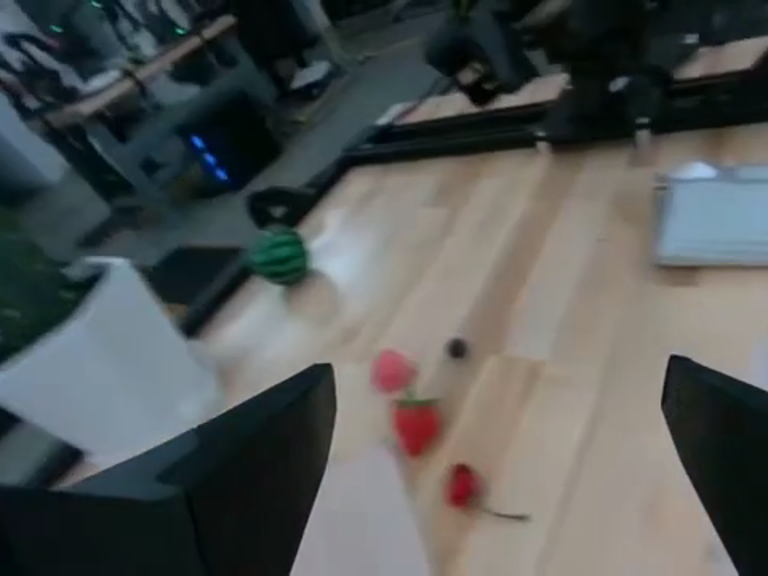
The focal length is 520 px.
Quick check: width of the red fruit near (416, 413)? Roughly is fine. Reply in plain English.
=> A grasp on the red fruit near (416, 413) requires a jaw opening of about 3 cm.
